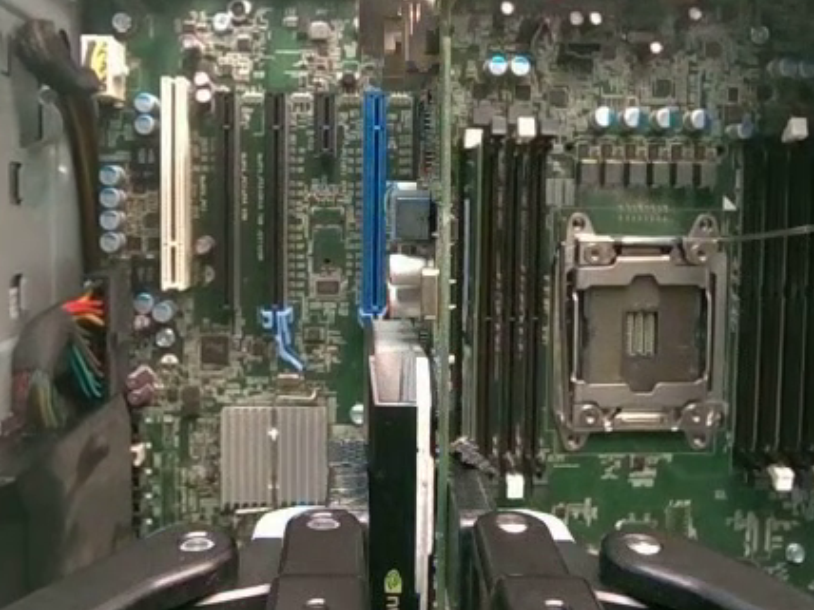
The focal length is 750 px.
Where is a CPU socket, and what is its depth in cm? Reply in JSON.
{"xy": [639, 318], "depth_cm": 32.1}
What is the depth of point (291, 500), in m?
0.315
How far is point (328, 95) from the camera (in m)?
0.311
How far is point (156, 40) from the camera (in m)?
0.311
